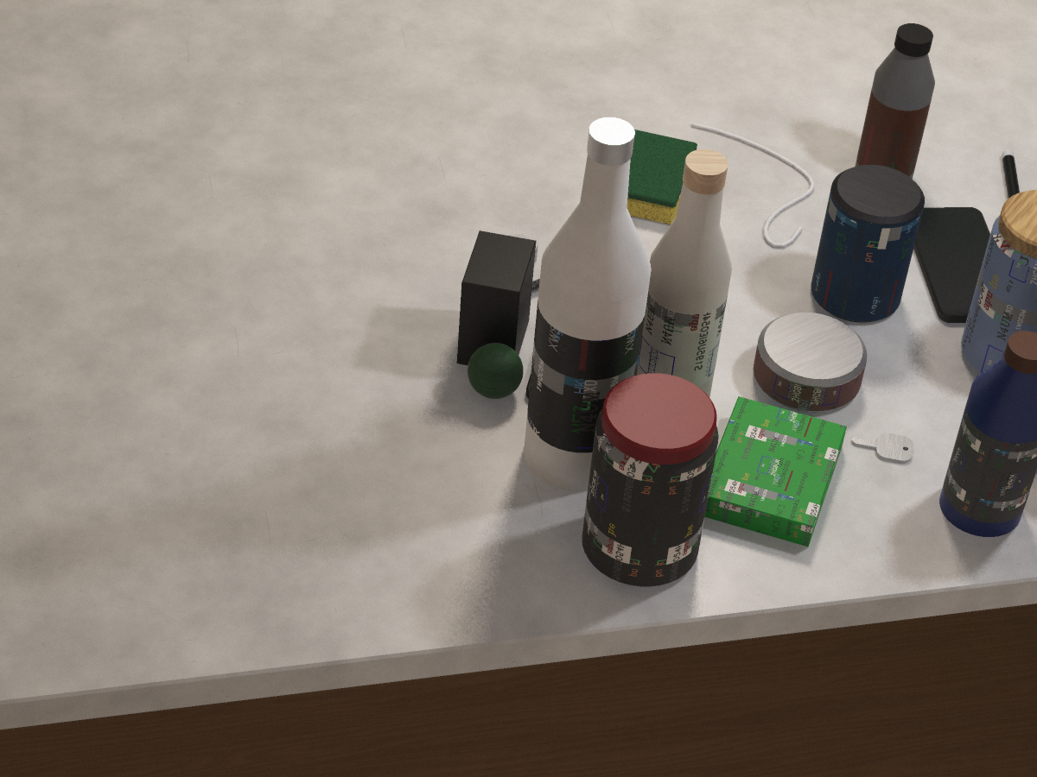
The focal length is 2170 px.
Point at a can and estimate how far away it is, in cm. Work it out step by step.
Pixel: (810, 362)
Opposite edges: (756, 352), (863, 372)
Span in the image = sqrt((863 - 756)^2 + (372 - 352)^2) = 109 px
Real span: about 8.3 cm
Depth = focal length * real span / span in the image = 2170 * 8.3 / 109 = 165.2 cm
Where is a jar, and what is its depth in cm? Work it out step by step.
Pixel: (650, 479)
Opposite edges: (637, 586), (664, 374)
Span in the image = sqrt((664 - 637)^2 + (586 - 374)^2) = 214 px
Real span: about 15.3 cm
Depth = focal length * real span / span in the image = 2170 * 15.3 / 214 = 155.1 cm
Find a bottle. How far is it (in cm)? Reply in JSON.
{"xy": [995, 445], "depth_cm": 152.9}
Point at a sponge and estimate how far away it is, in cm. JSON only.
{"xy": [657, 176], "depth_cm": 183.9}
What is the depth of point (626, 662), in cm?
235.6
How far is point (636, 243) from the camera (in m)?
1.47
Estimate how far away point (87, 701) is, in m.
1.44
